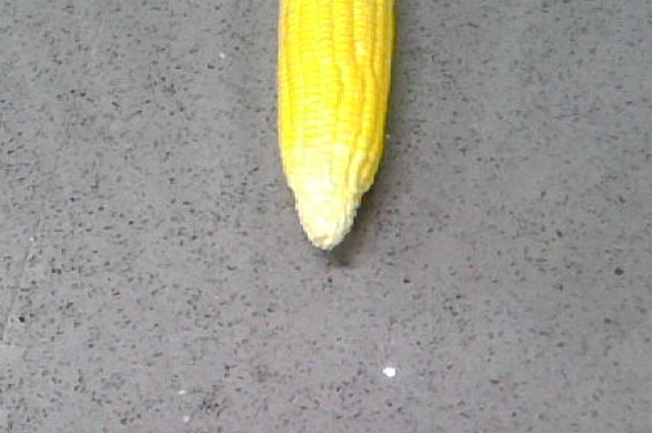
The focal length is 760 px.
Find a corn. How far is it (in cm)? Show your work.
Pixel: (337, 20)
Endpoints: (279, 113), (385, 113)
Size in the image = 385 - 279 = 106 px
Real size ~ 4.2 cm
Depth = focal length * real size / size in the image = 760 * 4.2 / 106 = 30.1 cm
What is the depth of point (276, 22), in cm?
37.8
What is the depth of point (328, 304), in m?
0.295
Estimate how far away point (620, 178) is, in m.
0.322
